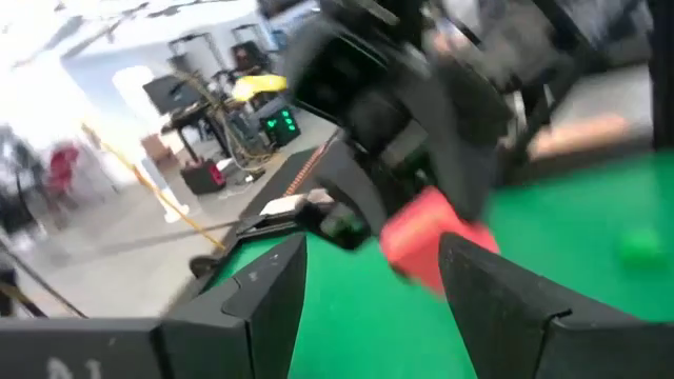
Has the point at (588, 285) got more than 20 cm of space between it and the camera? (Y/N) Y.
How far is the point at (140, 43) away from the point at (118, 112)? The direct distance between the point at (140, 43) and the point at (118, 112) works out to 97.9 cm.
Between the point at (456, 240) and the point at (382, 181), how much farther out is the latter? The distance from the camera to the point at (382, 181) exceeds that to the point at (456, 240) by 10.7 cm.
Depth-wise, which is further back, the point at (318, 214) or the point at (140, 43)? Of the point at (318, 214) and the point at (140, 43), the one with the larger depth is the point at (140, 43).
